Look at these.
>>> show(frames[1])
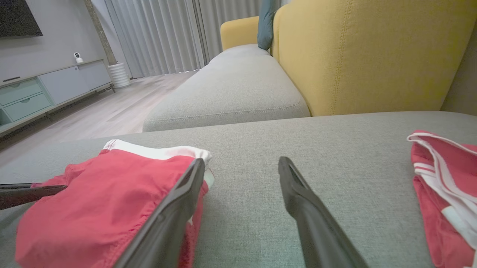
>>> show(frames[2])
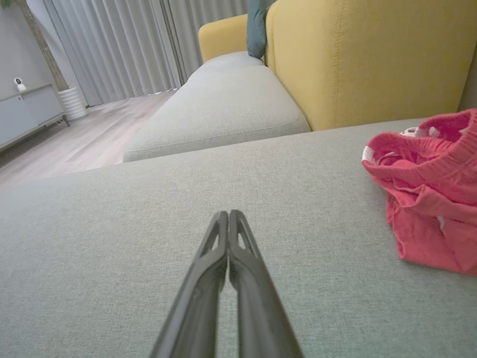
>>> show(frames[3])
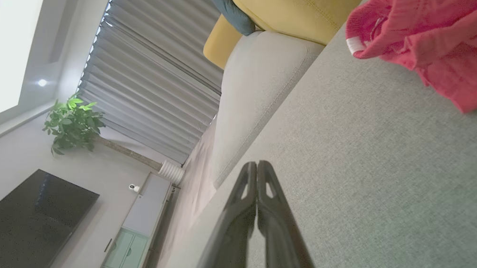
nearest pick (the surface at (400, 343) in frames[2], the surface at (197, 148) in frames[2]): The surface at (400, 343) in frames[2]
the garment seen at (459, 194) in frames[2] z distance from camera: 176 mm
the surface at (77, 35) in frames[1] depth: 2506 mm
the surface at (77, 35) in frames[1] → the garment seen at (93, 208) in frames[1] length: 3646 mm
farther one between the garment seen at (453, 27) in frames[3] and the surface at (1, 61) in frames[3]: The surface at (1, 61) in frames[3]
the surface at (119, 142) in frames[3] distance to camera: 3906 mm
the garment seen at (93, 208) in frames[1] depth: 140 mm
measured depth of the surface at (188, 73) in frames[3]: 3828 mm
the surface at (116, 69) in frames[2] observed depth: 3599 mm
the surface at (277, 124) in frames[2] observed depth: 669 mm
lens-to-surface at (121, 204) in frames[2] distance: 347 mm
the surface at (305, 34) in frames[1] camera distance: 603 mm
